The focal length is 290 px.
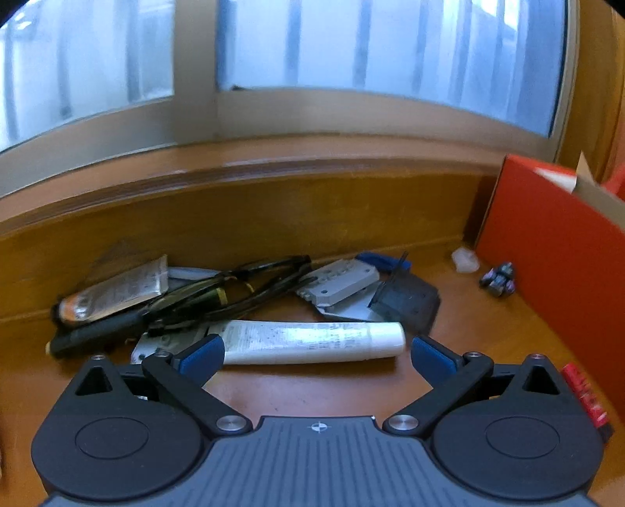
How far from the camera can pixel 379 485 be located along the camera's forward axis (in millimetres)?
38

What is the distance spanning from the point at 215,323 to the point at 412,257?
20.1cm

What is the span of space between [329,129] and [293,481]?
0.324m

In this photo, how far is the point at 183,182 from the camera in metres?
0.189

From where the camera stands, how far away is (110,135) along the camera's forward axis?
233 millimetres

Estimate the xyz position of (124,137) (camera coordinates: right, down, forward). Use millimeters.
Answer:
(-211, -140, 241)

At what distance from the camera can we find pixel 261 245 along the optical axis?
0.236 m

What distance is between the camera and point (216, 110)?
24.6 centimetres

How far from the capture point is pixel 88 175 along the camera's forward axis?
0.680 ft

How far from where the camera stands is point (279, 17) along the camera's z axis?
305mm

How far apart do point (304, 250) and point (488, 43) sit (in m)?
0.622

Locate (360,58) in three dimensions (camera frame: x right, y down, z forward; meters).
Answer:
(0.067, -0.343, 0.386)

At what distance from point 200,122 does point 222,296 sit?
0.585ft

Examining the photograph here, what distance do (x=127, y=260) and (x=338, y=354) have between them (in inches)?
6.93

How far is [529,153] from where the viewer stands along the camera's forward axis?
44.6 cm

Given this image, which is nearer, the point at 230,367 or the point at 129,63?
the point at 230,367

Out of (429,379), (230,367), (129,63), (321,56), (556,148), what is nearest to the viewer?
(429,379)

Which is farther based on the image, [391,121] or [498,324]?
[391,121]

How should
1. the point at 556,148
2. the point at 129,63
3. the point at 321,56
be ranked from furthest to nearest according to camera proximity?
the point at 556,148
the point at 321,56
the point at 129,63

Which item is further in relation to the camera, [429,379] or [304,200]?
[304,200]

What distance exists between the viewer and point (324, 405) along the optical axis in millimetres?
165

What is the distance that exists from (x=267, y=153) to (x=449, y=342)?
21.5 centimetres

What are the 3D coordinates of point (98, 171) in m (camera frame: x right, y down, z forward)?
(-0.216, -0.094, 0.214)
